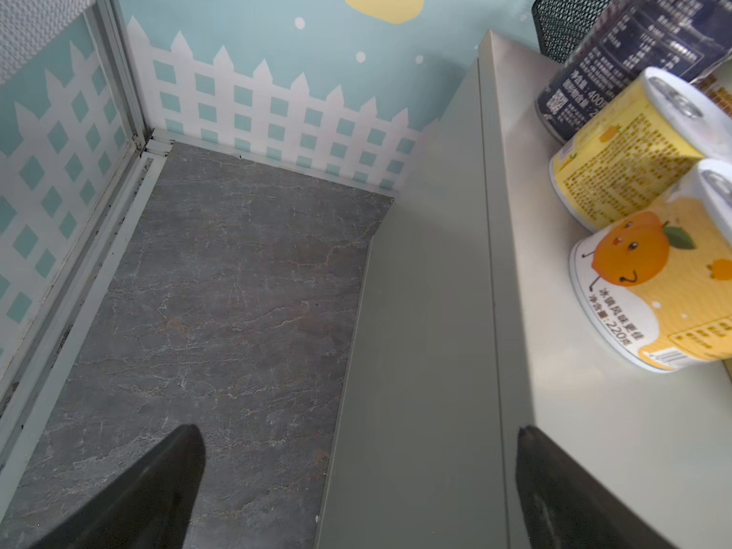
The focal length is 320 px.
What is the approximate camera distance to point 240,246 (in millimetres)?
502

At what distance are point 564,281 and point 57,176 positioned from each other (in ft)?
1.90

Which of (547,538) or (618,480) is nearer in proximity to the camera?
(547,538)

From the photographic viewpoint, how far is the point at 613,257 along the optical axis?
155 mm

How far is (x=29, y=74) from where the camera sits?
336 mm

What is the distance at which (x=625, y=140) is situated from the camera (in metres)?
0.17

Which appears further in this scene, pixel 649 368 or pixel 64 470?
pixel 64 470

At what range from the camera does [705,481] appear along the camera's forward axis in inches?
5.65

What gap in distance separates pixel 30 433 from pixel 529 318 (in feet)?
1.62

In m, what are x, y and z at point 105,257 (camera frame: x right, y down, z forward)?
(-0.369, -0.023, 0.438)

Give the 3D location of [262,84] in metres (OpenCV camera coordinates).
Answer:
(-0.171, -0.293, 0.511)

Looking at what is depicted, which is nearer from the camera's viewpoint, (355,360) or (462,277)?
(462,277)

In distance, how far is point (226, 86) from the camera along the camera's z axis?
51.4cm

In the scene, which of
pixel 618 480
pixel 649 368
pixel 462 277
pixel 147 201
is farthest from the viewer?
pixel 147 201

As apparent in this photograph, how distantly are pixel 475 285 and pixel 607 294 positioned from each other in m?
0.06

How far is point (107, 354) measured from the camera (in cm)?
38.4

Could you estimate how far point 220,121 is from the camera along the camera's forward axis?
56.6cm

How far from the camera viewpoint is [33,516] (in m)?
0.31

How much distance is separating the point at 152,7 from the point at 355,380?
54.9 cm

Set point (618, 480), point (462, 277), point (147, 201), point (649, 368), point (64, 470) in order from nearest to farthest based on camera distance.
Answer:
point (618, 480) → point (649, 368) → point (462, 277) → point (64, 470) → point (147, 201)

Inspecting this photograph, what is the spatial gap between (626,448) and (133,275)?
52.5 centimetres

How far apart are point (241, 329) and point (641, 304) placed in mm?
428

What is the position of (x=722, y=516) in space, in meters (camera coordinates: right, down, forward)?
(0.145, 0.093, 0.138)
